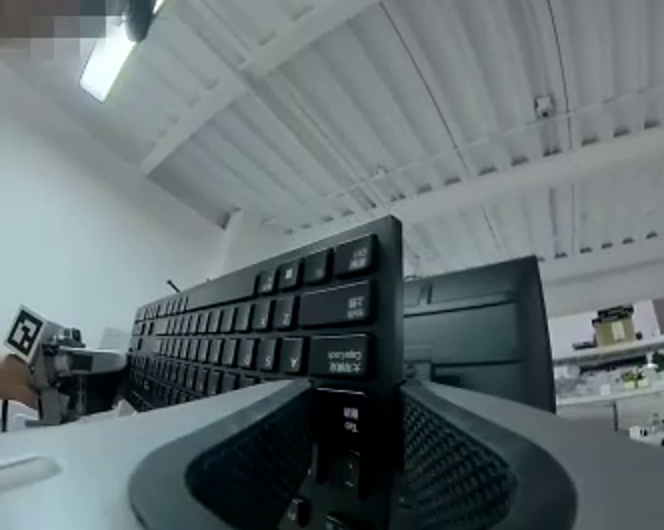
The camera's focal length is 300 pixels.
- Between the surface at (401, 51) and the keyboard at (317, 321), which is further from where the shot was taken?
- The surface at (401, 51), by depth.
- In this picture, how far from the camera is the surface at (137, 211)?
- 7.2 ft.
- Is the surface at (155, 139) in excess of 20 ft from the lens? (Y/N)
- N
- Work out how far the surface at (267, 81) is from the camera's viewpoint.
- The depth is 5.3 ft.
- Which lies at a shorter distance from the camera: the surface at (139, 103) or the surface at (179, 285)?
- That would be the surface at (139, 103).
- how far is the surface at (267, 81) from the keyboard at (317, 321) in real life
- About 6.3 ft apart.
